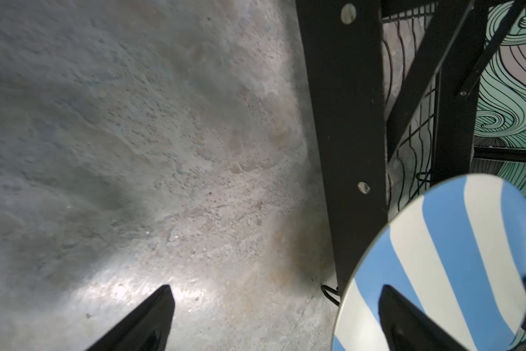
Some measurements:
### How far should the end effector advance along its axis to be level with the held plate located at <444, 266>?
4.9 cm

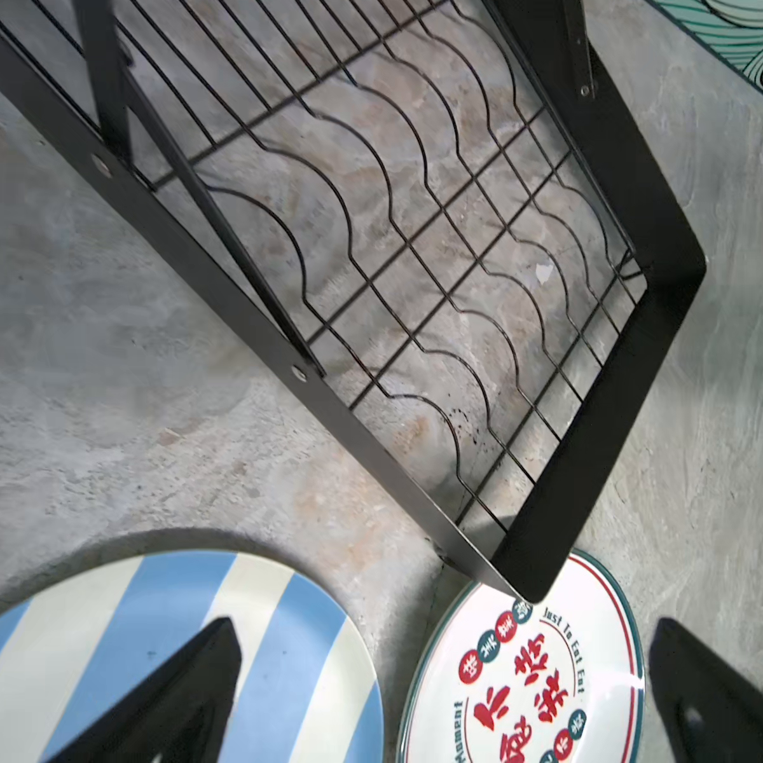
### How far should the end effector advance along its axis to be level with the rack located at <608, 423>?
17.0 cm

